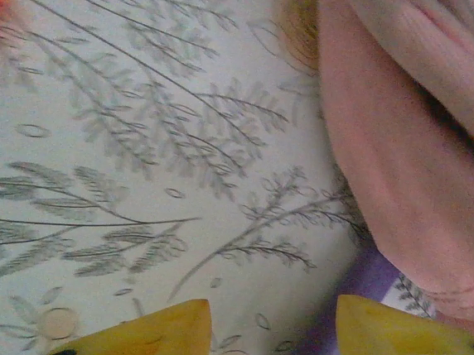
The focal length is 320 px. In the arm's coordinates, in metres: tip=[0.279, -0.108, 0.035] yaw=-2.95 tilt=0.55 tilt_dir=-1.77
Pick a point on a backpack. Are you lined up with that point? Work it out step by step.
Backpack: at (431, 162)
Going straight down, the gripper lands at: (260, 296)
Gap right in the image ≈ 0.052 m
Gap up in the image ≈ 0.045 m
Image right, in the arm's axes = (cos(yaw), sin(yaw)) = (cos(-2.95), sin(-2.95)) = (-0.982, -0.190)
Image up, in the arm's axes = (-sin(yaw), cos(yaw)) = (0.190, -0.982)
Move = gap right × image right + gap up × image up = 0.052 × (-0.982, -0.190) + 0.045 × (0.190, -0.982) = (-0.043, -0.054) m
Target = tip + move = (0.279, -0.108) + (-0.043, -0.054) = (0.236, -0.162) m
Length of the move = √((-0.043)² + (-0.054)²) = 0.069 m
Lined up (within 0.02 m)? 0.069 ≥ 0.02, so no
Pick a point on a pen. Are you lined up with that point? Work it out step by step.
Pen: at (327, 328)
Going straight down, the gripper lands at: (260, 296)
Gap right in the image ≈ 0.024 m
Gap up in the image ≈ -0.013 m
Image right, in the arm's axes = (cos(yaw), sin(yaw)) = (cos(-2.95), sin(-2.95)) = (-0.982, -0.190)
Image up, in the arm's axes = (-sin(yaw), cos(yaw)) = (0.190, -0.982)
Move = gap right × image right + gap up × image up = 0.024 × (-0.982, -0.190) + (-0.013) × (0.190, -0.982) = (-0.026, 0.008) m
Target = tip + move = (0.279, -0.108) + (-0.026, 0.008) = (0.253, -0.100) m
Length of the move = √((-0.026)² + 0.008²) = 0.027 m
Lined up (within 0.02 m)? 0.027 ≥ 0.02, so no
